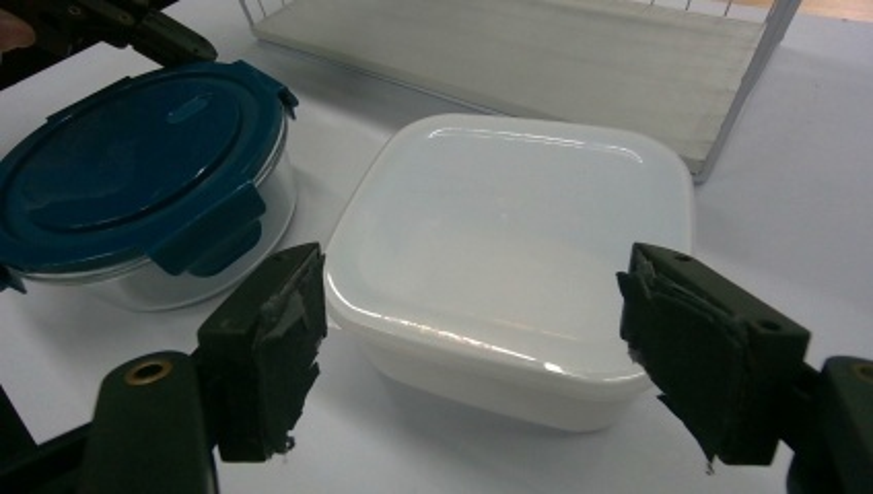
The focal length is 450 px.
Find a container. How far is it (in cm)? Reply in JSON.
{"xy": [505, 206], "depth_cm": 16.8}
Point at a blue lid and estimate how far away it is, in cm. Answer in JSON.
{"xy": [132, 175], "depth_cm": 20.3}
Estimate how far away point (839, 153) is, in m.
0.245
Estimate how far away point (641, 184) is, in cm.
16.6
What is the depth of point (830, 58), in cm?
29.4
